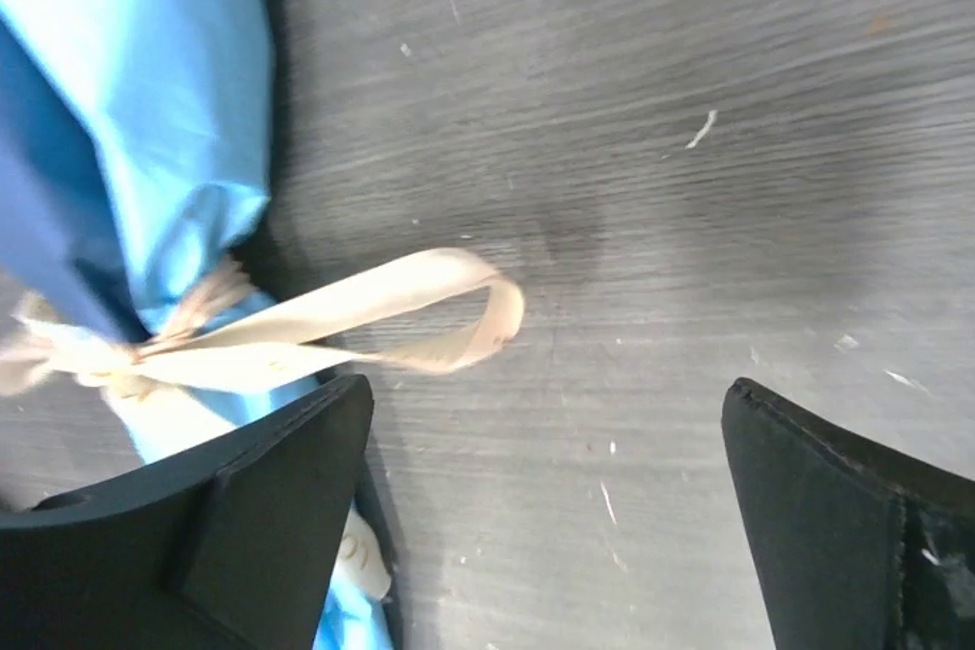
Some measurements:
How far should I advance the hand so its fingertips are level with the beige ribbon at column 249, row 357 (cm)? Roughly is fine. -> It's 4 cm.
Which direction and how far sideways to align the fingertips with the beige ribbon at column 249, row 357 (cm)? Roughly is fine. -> 10 cm to the left or so.
